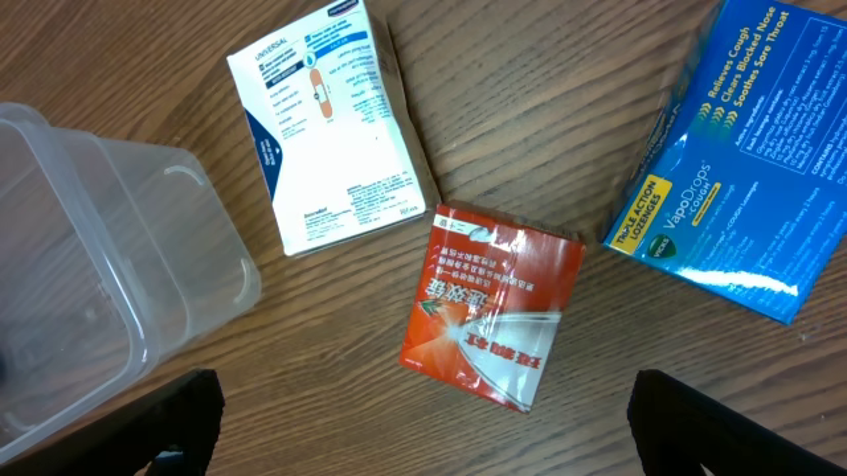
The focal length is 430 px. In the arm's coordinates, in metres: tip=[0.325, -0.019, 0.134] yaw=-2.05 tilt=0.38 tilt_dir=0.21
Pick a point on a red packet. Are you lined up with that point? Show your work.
Red packet: at (500, 266)
Where the gripper would land: (480, 279)
Gap right in the picture ≈ 0.010 m
Gap up in the picture ≈ 0.007 m
Picture right, in the arm's axes = (cos(yaw), sin(yaw)) = (cos(-2.05), sin(-2.05)) = (-0.461, -0.887)
Picture up, in the arm's axes = (-sin(yaw), cos(yaw)) = (0.887, -0.461)
Move = gap right · picture right + gap up · picture up = 0.010 · (-0.461, -0.887) + 0.007 · (0.887, -0.461) = (0.002, -0.012) m
Target = tip + move = (0.325, -0.019) + (0.002, -0.012) = (0.327, -0.031) m
Distance to move = √(0.002² + (-0.012)²) = 0.012 m
Lined up (within 0.02 m)? 0.012 < 0.02, so yes
